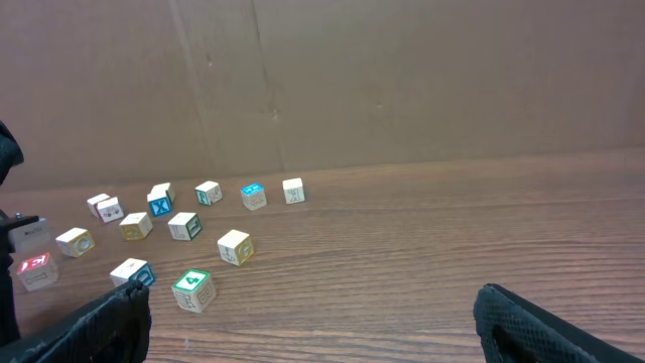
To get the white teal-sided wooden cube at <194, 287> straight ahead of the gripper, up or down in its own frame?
Down.
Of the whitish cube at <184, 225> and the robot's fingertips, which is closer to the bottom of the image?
The robot's fingertips.
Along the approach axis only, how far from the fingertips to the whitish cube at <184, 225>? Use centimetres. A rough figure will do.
Approx. 32 cm.
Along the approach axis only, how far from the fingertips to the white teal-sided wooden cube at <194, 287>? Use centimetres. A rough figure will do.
Approx. 19 cm.
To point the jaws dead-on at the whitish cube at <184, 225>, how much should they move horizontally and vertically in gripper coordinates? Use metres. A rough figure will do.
0.19 m left; 0.18 m down.
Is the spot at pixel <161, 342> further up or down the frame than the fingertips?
Down.
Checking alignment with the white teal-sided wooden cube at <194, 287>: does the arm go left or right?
Left.
